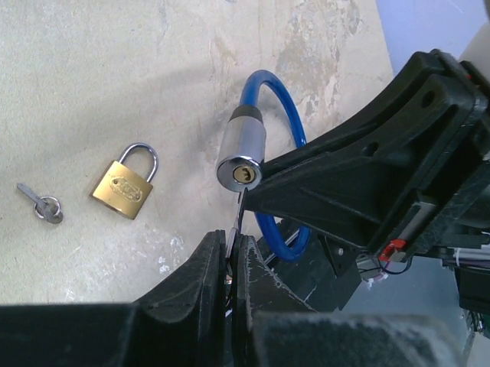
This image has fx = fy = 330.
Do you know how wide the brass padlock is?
35 mm
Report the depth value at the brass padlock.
242 mm
